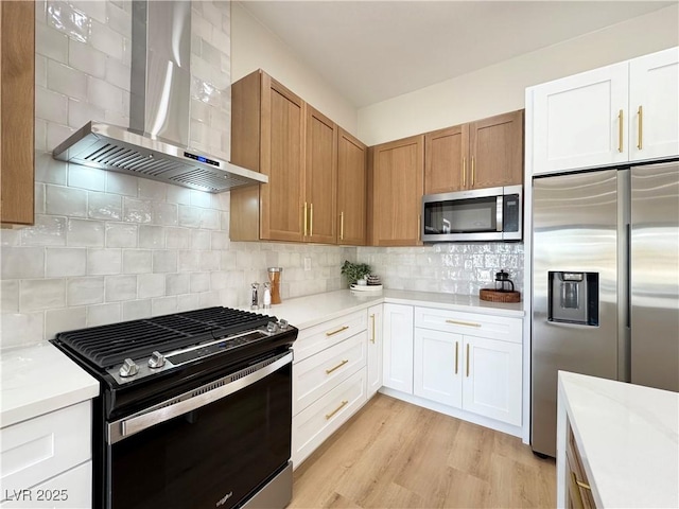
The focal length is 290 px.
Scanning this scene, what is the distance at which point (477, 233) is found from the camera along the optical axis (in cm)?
233

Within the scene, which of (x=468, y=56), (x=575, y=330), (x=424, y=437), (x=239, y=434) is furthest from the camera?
(x=468, y=56)

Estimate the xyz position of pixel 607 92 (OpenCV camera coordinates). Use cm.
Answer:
(156, -94, 169)

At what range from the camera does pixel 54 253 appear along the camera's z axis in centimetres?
122

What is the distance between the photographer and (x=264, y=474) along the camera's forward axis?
135 centimetres

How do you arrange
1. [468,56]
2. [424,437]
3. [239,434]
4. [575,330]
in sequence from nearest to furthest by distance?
[239,434] → [575,330] → [424,437] → [468,56]

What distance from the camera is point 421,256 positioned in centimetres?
296

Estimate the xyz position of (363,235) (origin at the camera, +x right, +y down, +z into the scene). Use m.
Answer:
(0.24, -0.18, 2.88)

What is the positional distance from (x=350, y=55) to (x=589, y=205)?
211 cm

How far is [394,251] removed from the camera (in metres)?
3.14

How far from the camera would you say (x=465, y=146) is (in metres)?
2.43

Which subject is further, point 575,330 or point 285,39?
point 285,39

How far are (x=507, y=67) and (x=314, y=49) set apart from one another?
5.50ft

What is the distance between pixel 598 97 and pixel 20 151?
2.68 m

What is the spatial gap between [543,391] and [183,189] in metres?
2.52

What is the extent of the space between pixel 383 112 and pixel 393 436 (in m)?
3.09

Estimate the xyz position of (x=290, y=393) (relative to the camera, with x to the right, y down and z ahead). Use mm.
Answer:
(-249, 705, 1466)

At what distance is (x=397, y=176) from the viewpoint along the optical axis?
2.78m

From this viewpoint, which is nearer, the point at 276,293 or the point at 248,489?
the point at 248,489

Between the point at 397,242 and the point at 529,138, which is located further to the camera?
the point at 397,242

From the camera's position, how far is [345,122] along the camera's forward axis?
10.4 ft

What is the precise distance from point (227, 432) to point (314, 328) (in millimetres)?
684

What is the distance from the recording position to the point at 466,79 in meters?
2.72
